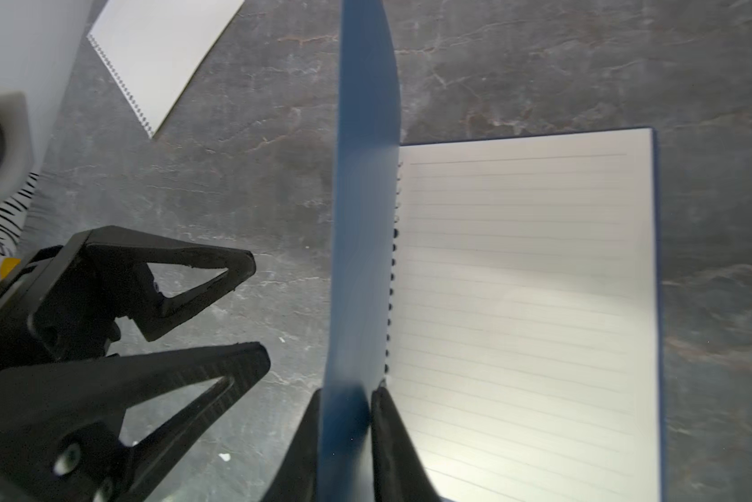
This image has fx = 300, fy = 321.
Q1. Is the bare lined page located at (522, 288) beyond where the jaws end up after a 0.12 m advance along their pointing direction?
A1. no

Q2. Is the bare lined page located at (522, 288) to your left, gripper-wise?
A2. no

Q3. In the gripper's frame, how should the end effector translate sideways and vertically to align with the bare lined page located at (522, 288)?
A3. right: 0.100 m, then down: 0.021 m

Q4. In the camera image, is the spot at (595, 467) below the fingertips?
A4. yes

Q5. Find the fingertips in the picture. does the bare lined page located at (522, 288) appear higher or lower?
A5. higher

